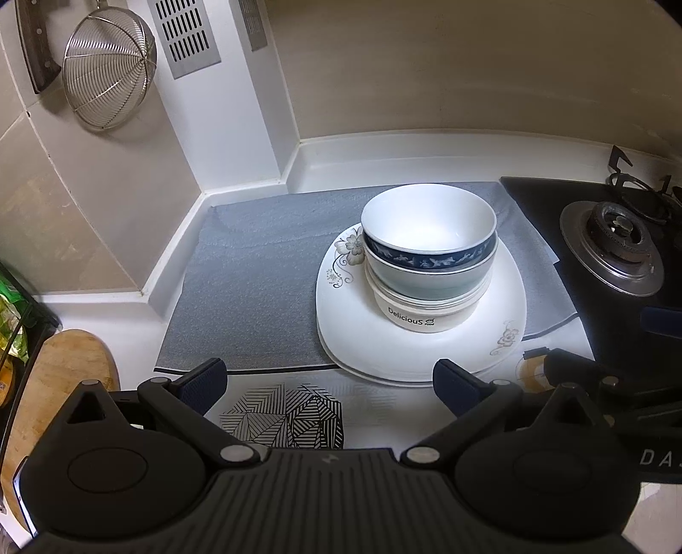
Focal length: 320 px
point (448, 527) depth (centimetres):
3.9
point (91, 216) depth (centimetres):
26.4
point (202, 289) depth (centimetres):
39.3
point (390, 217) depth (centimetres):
28.4
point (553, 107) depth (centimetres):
40.9
